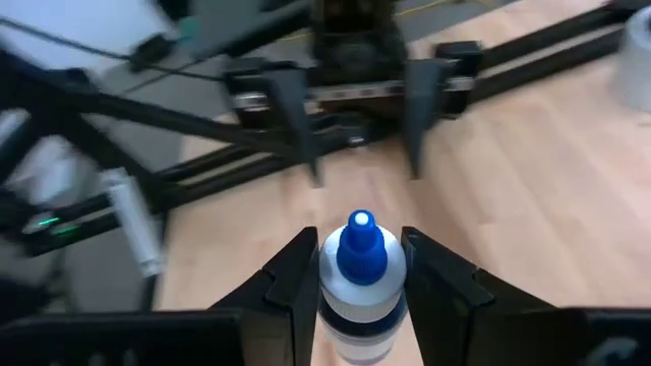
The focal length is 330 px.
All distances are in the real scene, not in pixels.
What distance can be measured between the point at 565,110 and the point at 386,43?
0.952 feet

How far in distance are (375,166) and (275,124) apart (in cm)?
21.3

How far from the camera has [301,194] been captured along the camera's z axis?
0.448m

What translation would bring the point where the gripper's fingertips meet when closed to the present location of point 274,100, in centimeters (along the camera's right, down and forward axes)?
(-4.8, -7.4, 11.2)

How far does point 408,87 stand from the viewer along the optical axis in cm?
21.5

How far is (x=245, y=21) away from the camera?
2.243ft

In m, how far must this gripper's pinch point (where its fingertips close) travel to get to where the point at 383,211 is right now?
0.289

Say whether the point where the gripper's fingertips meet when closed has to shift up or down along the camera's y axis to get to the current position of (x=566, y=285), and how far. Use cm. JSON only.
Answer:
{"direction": "down", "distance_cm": 7.2}

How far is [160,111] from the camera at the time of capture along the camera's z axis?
40.3cm

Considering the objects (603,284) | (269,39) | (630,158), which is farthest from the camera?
(269,39)

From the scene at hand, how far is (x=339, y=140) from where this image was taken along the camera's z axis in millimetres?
458

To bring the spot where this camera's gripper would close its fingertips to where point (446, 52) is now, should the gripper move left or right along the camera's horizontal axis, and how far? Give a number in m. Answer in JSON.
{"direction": "right", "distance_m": 0.069}

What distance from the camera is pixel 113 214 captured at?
54.6cm

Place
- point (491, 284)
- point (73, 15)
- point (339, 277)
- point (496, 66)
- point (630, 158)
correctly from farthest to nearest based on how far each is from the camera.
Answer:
point (73, 15) > point (496, 66) > point (630, 158) > point (339, 277) > point (491, 284)

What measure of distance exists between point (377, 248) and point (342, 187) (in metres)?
0.345

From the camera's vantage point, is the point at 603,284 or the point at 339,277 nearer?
the point at 339,277

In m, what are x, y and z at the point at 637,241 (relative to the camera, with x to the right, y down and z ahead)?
(0.275, 0.052, 0.292)

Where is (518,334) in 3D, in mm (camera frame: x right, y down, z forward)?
(27, 22, 47)

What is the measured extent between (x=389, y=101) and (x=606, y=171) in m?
0.262

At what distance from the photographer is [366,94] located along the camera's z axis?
0.240 meters

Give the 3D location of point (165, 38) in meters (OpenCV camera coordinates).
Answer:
(-1.520, -1.338, 3.005)

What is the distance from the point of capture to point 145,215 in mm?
468

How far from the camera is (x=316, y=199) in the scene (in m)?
0.434

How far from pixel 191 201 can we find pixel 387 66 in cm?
39.3

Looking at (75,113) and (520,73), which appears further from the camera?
(520,73)

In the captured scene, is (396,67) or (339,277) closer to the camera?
(339,277)

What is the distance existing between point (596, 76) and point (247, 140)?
0.447 meters
